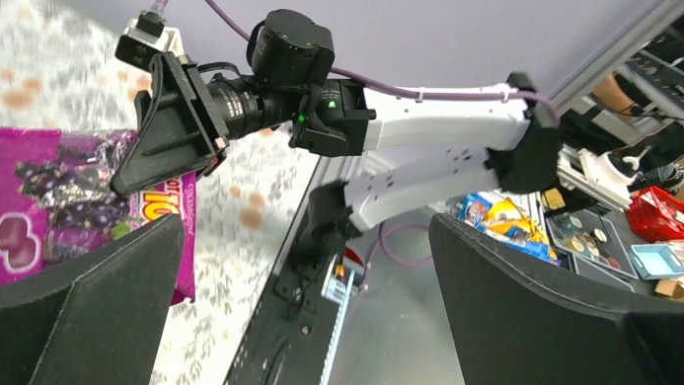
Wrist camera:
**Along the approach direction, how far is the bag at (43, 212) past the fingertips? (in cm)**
~8.0 centimetres.

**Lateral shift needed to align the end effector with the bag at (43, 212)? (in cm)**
18.7 centimetres left.

